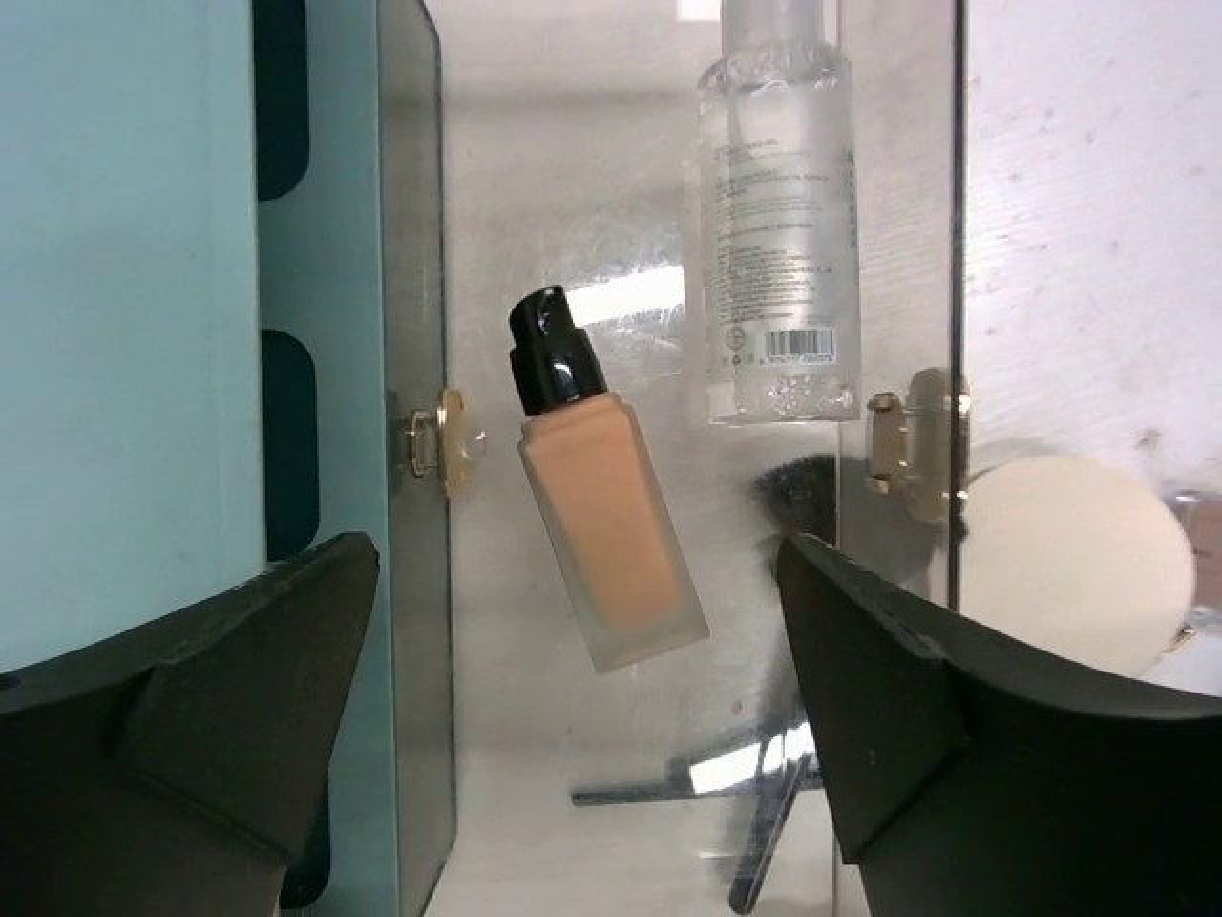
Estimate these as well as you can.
> Check whether the width of the beige bottle is under 1.5 cm.
No.
> What's farther from the viewpoint: the beige bottle or the white puff?
The white puff, it's more distant.
> Length of the beige bottle (longest side) (cm)?
Somewhere around 10.2 cm.
